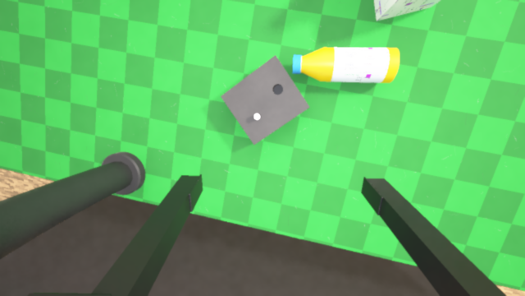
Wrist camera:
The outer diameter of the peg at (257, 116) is 10mm.
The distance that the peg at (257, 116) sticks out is 13mm.
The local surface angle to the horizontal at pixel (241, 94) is 0°.
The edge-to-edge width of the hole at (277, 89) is 18mm.
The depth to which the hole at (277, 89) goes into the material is 19mm.
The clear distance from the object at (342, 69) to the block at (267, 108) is 7mm.
